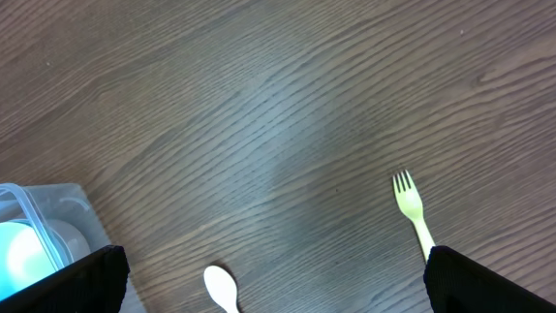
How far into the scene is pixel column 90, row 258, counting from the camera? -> 0.080 m
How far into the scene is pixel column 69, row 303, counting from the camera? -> 0.070 m
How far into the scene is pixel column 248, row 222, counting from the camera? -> 0.374 m
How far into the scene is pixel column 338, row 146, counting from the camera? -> 0.364 m
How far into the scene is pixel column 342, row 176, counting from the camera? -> 0.365 m
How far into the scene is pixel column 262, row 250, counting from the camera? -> 0.374 m
